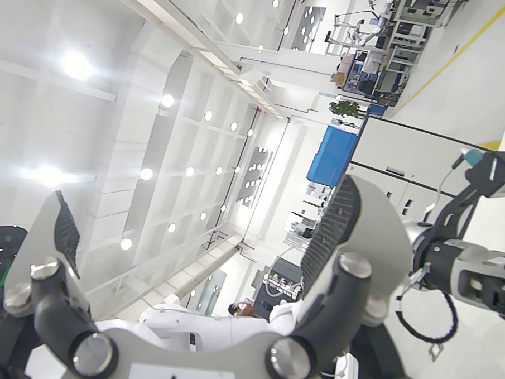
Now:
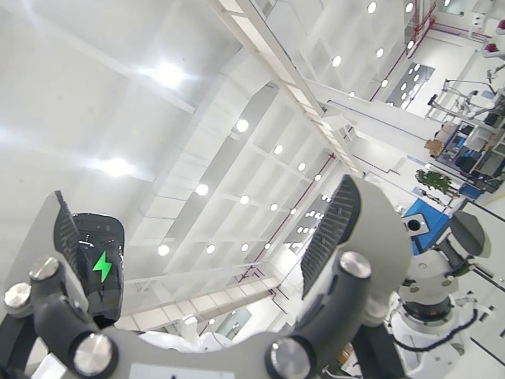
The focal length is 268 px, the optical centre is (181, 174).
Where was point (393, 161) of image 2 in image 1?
[309, 100]
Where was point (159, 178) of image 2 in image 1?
[99, 175]
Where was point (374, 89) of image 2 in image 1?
[278, 38]
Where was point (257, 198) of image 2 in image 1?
[201, 167]
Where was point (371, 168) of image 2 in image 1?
[293, 112]
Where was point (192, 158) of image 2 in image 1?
[127, 145]
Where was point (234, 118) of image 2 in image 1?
[158, 95]
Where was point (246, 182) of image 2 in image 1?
[187, 154]
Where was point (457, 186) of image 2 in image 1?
[365, 108]
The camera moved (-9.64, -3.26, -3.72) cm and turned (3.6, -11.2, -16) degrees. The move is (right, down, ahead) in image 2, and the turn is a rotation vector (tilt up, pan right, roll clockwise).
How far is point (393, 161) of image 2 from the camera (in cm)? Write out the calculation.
In image 1: (309, 100)
Lens distortion: too large to triangulate
Depth by eye ~ 605.2 cm
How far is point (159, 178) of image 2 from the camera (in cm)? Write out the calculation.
In image 1: (99, 175)
Lens distortion: small
Corrected for the turn = (99, 175) rotated by (-3.6, 11.2, 16) degrees = (154, 177)
Parallax in x = 154 - 159 = -5 px, too small to triangulate
Depth by eye ~ 448.9 cm
